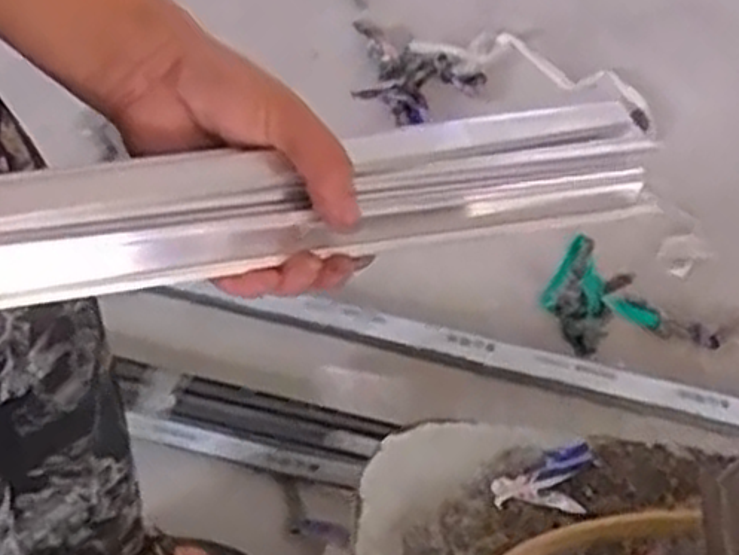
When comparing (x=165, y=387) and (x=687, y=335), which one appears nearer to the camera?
(x=165, y=387)

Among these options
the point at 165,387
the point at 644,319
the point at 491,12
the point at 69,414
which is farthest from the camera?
the point at 491,12

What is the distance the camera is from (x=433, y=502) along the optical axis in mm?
561

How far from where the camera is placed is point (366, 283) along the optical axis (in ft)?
5.534

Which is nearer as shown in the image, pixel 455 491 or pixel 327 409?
pixel 455 491

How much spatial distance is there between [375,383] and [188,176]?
3.558 ft

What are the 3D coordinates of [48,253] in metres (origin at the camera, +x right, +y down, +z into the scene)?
(-0.130, -0.010, 0.425)

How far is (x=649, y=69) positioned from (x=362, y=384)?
959 mm

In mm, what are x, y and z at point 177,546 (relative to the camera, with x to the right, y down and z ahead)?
(-246, 345, 1345)

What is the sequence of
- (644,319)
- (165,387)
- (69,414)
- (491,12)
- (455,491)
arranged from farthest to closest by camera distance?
(491,12), (644,319), (165,387), (69,414), (455,491)

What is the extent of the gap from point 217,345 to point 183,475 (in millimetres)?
206

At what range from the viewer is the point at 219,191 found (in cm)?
46.2

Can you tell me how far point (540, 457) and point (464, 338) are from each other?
1.009 meters

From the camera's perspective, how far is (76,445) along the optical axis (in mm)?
778

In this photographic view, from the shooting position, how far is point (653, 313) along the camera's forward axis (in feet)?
5.449

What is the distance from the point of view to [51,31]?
0.453 metres

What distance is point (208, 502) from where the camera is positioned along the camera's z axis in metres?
1.388

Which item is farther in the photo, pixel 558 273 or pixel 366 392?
pixel 558 273

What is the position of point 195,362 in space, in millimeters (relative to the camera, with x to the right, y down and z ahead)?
(-246, 120, 1487)

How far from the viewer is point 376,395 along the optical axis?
1505 millimetres

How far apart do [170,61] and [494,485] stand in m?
0.279

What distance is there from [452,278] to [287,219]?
123.8cm

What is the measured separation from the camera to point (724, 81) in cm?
205.4
